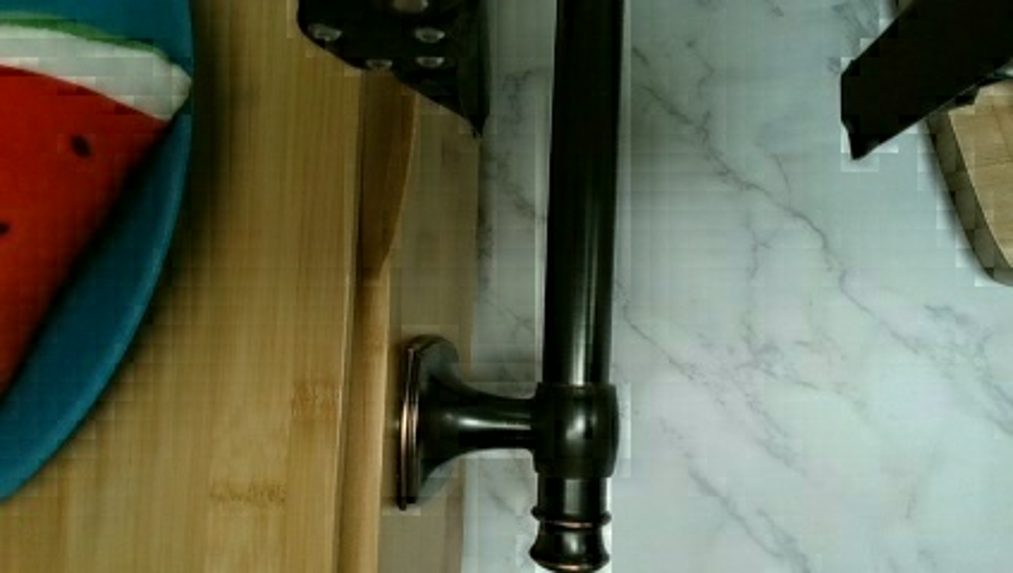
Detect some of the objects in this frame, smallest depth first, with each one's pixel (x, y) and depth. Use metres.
1. red watermelon slice toy: [80, 106]; 0.166 m
2. blue plate: [87, 335]; 0.194 m
3. wooden board: [244, 428]; 0.200 m
4. black metal bar handle: [569, 428]; 0.222 m

